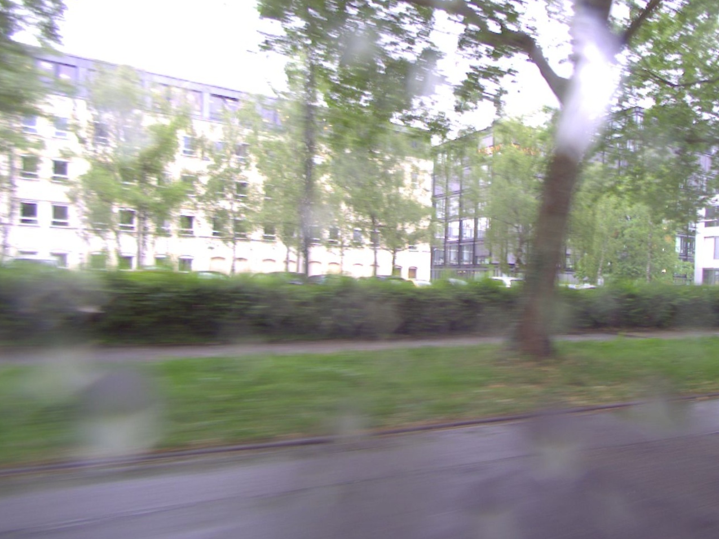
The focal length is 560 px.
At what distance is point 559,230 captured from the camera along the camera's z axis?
10.2m

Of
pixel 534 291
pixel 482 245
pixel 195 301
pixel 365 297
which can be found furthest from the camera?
pixel 482 245

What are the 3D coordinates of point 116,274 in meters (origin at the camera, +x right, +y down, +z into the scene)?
(-5.07, 0.12, 12.56)

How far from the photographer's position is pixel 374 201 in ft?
105

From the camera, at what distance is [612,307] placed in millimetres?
18728

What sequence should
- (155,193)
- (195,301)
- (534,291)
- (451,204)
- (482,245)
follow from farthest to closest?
(482,245) → (451,204) → (155,193) → (195,301) → (534,291)

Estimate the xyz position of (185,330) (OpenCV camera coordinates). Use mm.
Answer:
(-3832, 1319, 12999)

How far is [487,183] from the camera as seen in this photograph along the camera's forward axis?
117ft

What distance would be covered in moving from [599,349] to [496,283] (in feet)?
17.5

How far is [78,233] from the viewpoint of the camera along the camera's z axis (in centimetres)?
4187

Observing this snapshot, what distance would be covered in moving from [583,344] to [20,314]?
1190 cm

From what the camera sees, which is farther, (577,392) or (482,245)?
(482,245)

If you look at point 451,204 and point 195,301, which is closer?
point 195,301

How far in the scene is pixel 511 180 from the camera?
1377 inches

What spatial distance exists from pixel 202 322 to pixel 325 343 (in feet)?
9.12

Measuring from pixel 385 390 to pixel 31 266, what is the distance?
26.2 ft

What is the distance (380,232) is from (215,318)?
755 inches

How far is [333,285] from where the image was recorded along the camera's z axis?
1453 centimetres

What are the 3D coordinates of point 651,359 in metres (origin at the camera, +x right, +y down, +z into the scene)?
(5.93, 1.77, 10.59)

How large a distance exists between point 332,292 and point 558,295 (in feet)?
25.4

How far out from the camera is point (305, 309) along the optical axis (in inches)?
545

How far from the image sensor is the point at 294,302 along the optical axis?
45.6 ft
